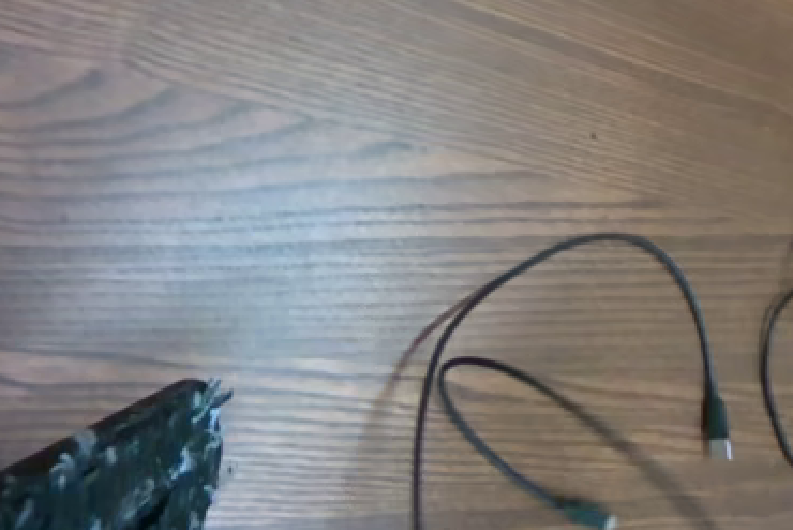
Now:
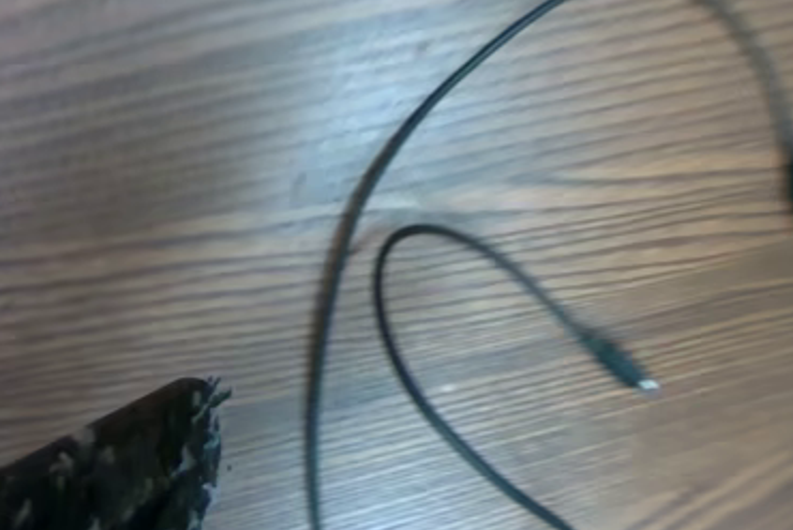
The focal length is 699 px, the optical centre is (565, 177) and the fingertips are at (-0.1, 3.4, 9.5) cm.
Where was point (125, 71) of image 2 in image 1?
[294, 242]
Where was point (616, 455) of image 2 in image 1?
out of view
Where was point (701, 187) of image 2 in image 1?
[647, 406]
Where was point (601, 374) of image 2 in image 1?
out of view
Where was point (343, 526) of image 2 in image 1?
out of view
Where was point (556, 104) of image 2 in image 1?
[560, 323]
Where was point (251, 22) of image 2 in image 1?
[382, 225]
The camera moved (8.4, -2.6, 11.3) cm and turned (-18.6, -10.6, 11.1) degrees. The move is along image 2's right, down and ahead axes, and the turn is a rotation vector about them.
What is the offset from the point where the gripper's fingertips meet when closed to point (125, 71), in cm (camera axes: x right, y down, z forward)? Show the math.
Match in image 1: (294, 242)
Lens distortion: small
With the camera's turn undone = (294, 242) rotated by (18.6, 10.6, -11.1) degrees = (427, 53)
Shift in x = 427 − 125 = 302 px
Pixels from centre = 427 − 565 = -138 px
Depth = (focal length × move right − pixels from centre × move ahead) / shift = (699 × 8.4 − (-138) × 11.3) / 302 = (5871.6 − (-1559.4)) / 302 = 7431 / 302 = 24.6 cm
Right of the camera ≈ -15.7 cm
Down from the camera ≈ -3.8 cm
Offset = (right, down, depth) − fingertips = (-15.7, -3.8, 24.6) − (-0.1, 3.4, 9.5) = (-15.6, -7.2, 15.1) cm
Would the fingertips close on that exact spot? no
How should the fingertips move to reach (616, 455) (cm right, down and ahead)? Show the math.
Match in image 1: out of view, so can't triangulate
Depth ≈ 32.9 cm
Right of the camera = (x − centre x) × depth / focal length = (616 − 565) × 32.9 / 699 = 2.4 cm
Down from the camera = (y − centre y) × depth / focal length = (455 − 177) × 32.9 / 699 = 13.1 cm
Offset = (right, down, depth) − fingertips = (2.4, 13.1, 32.9) − (-0.1, 3.4, 9.5) = (2.5, 9.7, 23.4) cm
Would the fingertips close on that exact spot? no
